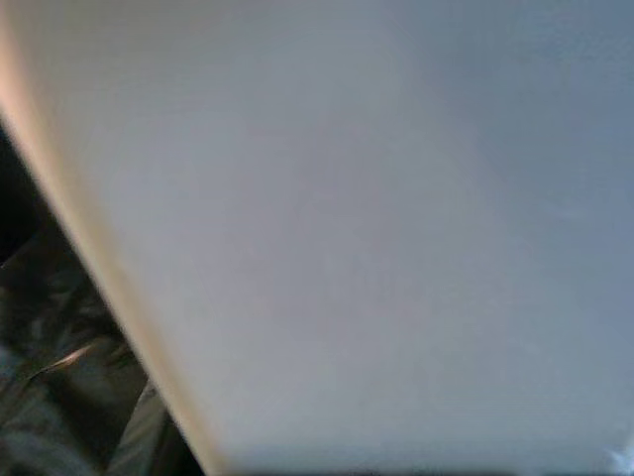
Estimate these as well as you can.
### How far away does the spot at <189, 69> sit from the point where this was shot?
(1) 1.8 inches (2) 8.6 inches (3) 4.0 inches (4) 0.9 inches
1

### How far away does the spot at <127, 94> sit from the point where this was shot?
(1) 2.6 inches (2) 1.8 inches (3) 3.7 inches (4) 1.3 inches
2

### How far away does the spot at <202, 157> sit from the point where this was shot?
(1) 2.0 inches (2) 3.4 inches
1

